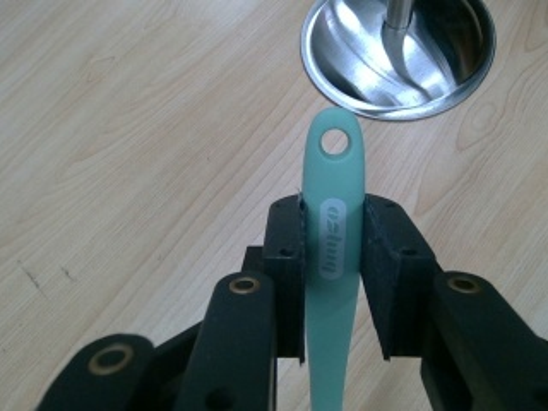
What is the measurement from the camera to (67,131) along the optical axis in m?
0.315

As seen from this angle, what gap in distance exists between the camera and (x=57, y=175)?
0.995ft

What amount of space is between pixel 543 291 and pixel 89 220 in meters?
0.312

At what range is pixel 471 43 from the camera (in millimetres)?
272

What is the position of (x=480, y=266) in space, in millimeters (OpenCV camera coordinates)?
(130, 38, 225)

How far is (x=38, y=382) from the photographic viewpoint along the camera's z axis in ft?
0.839

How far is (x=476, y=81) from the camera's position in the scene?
0.261 meters

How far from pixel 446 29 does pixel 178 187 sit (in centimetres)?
23.7

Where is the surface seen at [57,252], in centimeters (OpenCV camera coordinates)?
(-15.9, 3.5, 28.2)

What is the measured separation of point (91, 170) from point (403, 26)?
0.266m

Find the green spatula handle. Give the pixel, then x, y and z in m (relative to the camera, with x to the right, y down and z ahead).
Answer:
[331,213], at (0.014, 0.002, 0.092)

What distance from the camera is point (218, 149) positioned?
0.285 meters

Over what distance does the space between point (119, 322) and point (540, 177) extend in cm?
29.9

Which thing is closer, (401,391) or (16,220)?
(401,391)

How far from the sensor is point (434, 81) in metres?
0.267

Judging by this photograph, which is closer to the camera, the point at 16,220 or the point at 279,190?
the point at 279,190

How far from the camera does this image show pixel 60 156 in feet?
1.010

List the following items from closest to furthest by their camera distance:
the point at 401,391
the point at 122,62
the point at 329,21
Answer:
the point at 401,391 < the point at 329,21 < the point at 122,62
